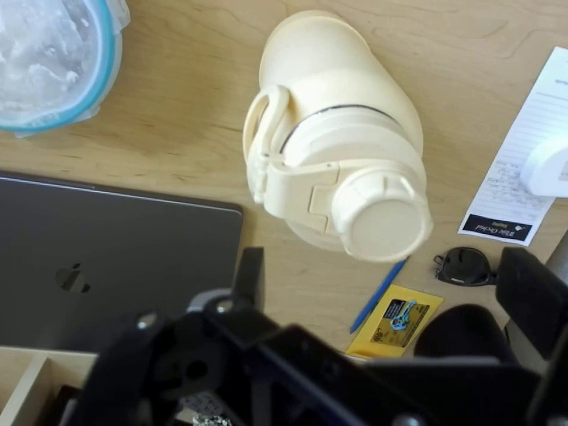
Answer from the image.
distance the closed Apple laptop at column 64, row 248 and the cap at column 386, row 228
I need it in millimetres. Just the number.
387
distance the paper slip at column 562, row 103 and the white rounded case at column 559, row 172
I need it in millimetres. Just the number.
70
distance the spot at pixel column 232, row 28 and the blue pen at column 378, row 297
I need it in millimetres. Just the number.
362
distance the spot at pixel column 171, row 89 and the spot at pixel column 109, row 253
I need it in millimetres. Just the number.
200
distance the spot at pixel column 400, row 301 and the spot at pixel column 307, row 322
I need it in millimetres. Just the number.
125
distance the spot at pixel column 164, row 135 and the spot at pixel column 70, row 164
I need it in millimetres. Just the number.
101
